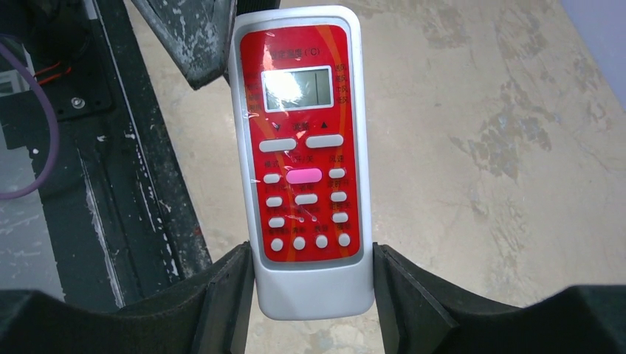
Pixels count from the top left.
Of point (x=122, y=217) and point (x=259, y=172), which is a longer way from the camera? Point (x=122, y=217).
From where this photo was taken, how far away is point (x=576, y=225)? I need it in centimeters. ~47.0 cm.
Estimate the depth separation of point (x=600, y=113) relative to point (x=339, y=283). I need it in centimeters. ~39.1 cm.
